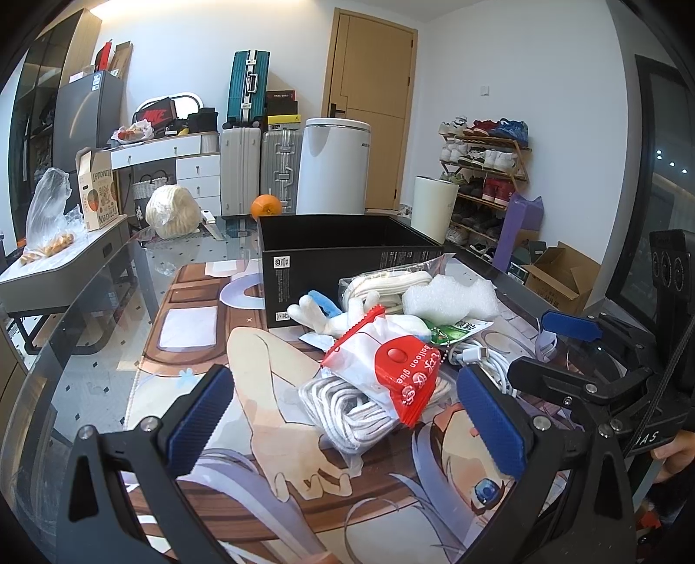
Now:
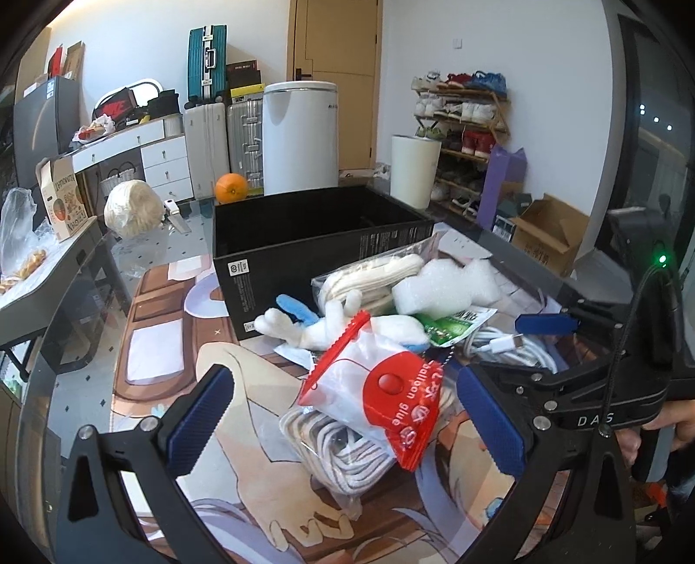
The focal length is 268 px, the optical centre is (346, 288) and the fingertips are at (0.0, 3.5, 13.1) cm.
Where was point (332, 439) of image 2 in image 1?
[344, 402]
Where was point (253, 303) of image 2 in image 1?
[288, 295]
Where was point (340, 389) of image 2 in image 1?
[357, 353]
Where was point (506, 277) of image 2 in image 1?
[507, 306]
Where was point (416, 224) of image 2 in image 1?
[428, 249]
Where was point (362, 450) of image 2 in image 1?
[368, 411]
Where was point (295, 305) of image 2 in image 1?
[323, 299]
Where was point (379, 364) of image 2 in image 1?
[389, 341]
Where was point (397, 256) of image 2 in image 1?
[410, 270]
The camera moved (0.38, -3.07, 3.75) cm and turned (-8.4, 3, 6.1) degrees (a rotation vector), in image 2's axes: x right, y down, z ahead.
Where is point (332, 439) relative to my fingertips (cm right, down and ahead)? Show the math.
In image 1: (344, 402)
Lens distortion: too large to triangulate
Depth ≈ 12.0 cm
Right of the camera ≈ -0.7 cm
Down from the camera ≈ 7.6 cm
Offset = (right, down, depth) − fingertips = (-0.7, 7.6, 12.0) − (0.0, 3.5, 13.1) = (-0.7, 4.1, -1.1) cm
Between the fingers? no
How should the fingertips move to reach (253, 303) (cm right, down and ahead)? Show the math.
In image 1: (288, 295)
Lens distortion: small
Without the rotation = (288, 295) rotated by (8.4, -3, -6.1) degrees = (272, 262)
Parallax in y = 262 − 303 = -41 px
Pixels from centre = 262 − 288 = -26 px
Depth = (focal length × move down − pixels from centre × move ahead) / parallax = (268 × (-3.07) − (-26) × 3.75) / (-41) = (-822.76 − (-97.5)) / (-41) = -725.26 / (-41) = 17.7 cm
Right of the camera ≈ -6.4 cm
Down from the camera ≈ 1.0 cm
Offset = (right, down, depth) − fingertips = (-6.4, 1.0, 17.7) − (0.0, 3.5, 13.1) = (-6.4, -2.5, 4.6) cm
Between the fingers? no
